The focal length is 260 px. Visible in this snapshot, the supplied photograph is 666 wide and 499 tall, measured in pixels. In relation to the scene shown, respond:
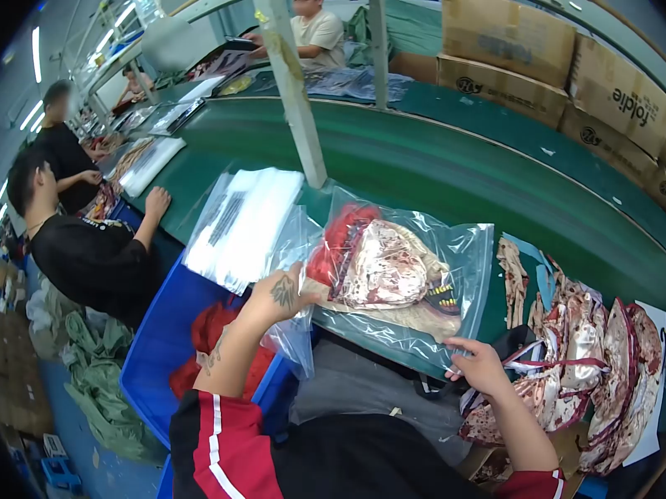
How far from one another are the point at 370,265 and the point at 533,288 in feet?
1.285

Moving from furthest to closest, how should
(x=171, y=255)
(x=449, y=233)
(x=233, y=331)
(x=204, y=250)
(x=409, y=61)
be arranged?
(x=409, y=61) > (x=171, y=255) > (x=204, y=250) > (x=449, y=233) > (x=233, y=331)

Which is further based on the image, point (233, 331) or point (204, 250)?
point (204, 250)

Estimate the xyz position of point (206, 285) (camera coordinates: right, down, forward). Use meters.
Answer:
(-0.453, 0.126, 0.832)

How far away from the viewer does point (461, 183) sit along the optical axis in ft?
1.961

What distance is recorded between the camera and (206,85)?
4.315 ft

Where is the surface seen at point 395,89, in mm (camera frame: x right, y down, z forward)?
(245, -660, 885)

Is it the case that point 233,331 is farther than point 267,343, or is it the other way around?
point 267,343

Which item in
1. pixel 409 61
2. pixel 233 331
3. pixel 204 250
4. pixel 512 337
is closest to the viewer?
pixel 233 331

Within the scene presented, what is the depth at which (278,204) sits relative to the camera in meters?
0.647

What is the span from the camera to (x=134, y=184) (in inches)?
34.76

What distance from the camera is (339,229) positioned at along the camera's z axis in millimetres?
497

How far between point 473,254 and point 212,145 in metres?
0.998

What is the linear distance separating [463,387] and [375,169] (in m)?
0.587

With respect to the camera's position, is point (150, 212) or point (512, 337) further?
point (150, 212)

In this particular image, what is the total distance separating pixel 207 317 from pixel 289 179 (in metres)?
0.599

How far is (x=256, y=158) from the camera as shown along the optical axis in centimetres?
78.0

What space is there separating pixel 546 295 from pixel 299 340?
568 mm

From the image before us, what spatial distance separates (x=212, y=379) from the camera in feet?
1.113

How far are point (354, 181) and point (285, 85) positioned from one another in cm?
34.9

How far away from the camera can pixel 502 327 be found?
1.365 feet

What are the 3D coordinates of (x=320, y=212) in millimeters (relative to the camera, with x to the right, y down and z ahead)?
(-31, -92, 631)

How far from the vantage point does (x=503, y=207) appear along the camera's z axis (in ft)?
1.772
